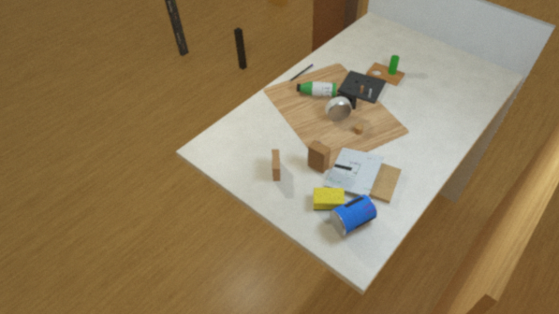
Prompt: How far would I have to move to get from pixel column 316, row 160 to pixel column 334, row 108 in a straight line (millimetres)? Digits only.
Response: 213

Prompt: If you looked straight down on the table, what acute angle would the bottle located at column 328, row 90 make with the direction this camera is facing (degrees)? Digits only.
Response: 81

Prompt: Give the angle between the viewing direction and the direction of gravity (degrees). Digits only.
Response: 41

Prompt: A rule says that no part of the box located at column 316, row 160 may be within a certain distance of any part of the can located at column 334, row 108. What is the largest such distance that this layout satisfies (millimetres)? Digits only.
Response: 162

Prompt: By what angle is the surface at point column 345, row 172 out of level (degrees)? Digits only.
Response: 9

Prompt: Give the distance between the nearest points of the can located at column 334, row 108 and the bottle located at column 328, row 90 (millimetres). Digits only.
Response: 75

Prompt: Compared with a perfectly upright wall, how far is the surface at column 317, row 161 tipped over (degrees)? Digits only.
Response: 0

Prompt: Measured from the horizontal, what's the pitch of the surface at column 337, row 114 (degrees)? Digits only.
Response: 90

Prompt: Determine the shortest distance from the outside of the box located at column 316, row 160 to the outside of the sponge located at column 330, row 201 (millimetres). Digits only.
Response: 74

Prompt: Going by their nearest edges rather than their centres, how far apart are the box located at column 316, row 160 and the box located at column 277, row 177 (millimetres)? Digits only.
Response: 83

